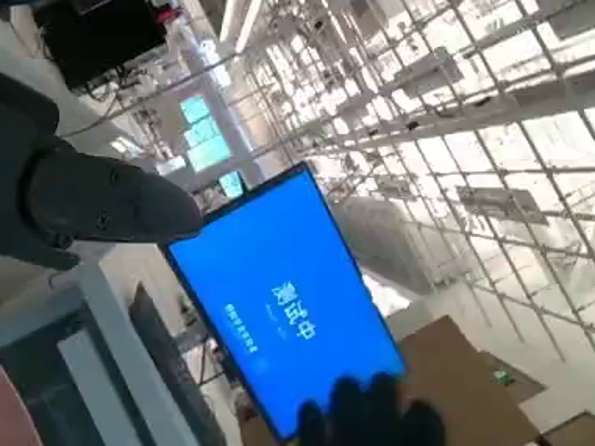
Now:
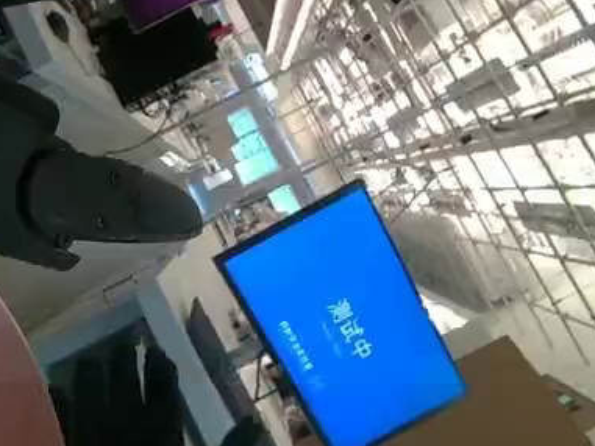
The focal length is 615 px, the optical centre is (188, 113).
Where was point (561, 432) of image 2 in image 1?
[496, 404]
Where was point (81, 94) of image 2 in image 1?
[26, 76]
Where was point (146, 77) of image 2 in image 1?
[93, 59]
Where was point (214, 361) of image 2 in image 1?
[159, 347]
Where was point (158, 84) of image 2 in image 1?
[105, 67]
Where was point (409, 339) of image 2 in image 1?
[352, 320]
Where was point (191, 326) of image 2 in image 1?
[135, 312]
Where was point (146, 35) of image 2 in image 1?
[91, 16]
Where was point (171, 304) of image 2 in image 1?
[114, 290]
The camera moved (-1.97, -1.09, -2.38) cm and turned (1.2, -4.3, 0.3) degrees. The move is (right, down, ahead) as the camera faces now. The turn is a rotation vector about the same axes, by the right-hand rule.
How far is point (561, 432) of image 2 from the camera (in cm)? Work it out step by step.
Same point in image 1: (496, 404)
Lens distortion: small
With the camera's turn undone = (496, 404) rotated by (-1.2, 4.3, -0.3) degrees = (561, 431)
Disparity in y = 431 - 432 = -1 px, too small to triangulate
Estimated depth ≈ 310.9 cm
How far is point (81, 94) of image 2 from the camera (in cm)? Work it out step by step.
Same point in image 1: (26, 76)
Lens distortion: small
With the camera's turn undone = (26, 76) rotated by (-1.2, 4.3, -0.3) degrees = (74, 90)
Disparity in x = 74 - 81 = -7 px, too small to triangulate
Estimated depth ≈ 149.7 cm
